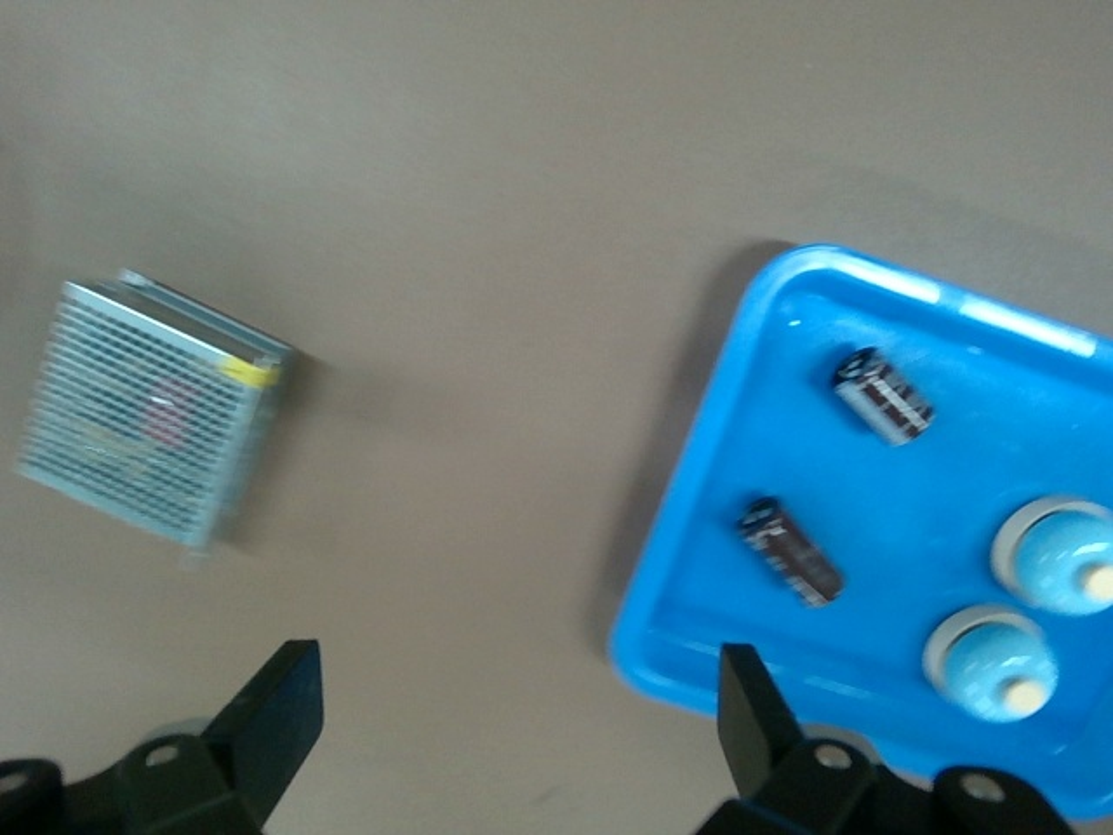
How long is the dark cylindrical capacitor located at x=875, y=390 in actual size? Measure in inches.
2.1 inches
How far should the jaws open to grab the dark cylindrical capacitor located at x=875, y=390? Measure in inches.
1.1 inches
